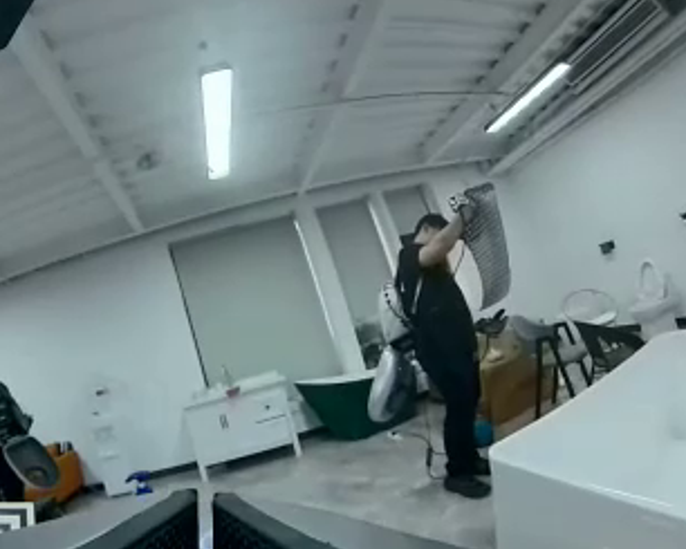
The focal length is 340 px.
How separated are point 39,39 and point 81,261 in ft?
8.49

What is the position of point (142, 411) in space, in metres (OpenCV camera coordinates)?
(-1.965, 1.400, 2.828)

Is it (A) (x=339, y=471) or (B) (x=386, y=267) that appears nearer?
(A) (x=339, y=471)

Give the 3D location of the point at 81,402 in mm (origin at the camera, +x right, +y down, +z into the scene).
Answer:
(-2590, 1303, 2580)

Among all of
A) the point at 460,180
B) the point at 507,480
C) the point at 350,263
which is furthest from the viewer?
the point at 460,180

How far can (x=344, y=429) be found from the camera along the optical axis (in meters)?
3.02

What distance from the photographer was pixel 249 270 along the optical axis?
11.999ft

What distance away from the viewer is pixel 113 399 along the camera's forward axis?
2.72 meters

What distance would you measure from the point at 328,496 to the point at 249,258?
253.2 cm

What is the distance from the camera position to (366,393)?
2962 mm

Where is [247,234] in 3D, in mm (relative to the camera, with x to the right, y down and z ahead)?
(-1038, -472, 3742)

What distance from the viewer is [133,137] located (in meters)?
2.08

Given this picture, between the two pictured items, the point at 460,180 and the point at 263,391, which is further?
the point at 460,180

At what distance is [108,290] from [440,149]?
13.236ft

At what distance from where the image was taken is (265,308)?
11.897 ft

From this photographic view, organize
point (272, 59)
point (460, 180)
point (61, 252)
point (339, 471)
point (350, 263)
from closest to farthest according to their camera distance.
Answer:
point (272, 59) < point (339, 471) < point (61, 252) < point (350, 263) < point (460, 180)

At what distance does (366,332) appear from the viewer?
3.99m

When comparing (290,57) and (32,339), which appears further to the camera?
(32,339)

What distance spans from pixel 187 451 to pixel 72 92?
3319 millimetres

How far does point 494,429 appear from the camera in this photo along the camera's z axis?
8.246 feet

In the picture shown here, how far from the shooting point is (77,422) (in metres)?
2.51

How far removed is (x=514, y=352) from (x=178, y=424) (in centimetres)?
313.9

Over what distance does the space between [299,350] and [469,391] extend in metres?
2.21
